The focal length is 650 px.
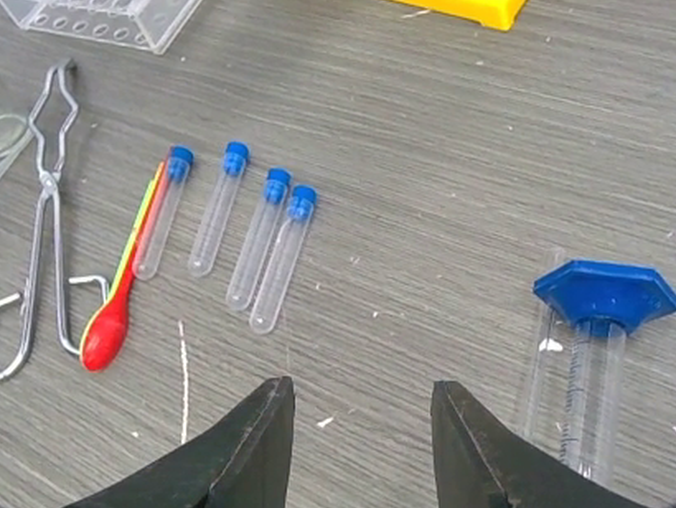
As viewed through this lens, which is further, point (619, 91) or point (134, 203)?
point (134, 203)

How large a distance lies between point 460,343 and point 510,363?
0.024 metres

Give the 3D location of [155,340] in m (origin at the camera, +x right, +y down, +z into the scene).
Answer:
(-0.093, 0.044, 0.332)

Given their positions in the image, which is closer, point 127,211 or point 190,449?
point 190,449

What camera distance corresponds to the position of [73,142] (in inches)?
16.83

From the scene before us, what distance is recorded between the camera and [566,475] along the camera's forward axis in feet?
0.279

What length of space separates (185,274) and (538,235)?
18.4 centimetres

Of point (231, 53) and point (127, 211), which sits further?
point (231, 53)

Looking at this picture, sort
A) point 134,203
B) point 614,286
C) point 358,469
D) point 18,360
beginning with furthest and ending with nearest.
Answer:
point 134,203, point 18,360, point 358,469, point 614,286

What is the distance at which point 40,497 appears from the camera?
0.981 ft

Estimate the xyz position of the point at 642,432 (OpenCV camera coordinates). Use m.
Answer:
(0.125, 0.073, 0.254)

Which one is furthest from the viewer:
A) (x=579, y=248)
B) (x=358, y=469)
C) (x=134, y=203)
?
(x=134, y=203)

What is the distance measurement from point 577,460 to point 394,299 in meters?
0.115

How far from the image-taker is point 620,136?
0.338m

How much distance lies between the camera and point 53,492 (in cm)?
29.9

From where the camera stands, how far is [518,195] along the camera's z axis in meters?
0.332

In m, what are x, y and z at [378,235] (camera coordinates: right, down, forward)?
(0.021, -0.009, 0.337)

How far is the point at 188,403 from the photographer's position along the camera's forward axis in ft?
1.012

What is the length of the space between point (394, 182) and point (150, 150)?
15.6cm

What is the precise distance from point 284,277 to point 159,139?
142mm

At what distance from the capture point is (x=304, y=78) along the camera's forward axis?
1.354ft

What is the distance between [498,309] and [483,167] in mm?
85

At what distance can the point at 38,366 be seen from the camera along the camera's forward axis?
33.9 cm
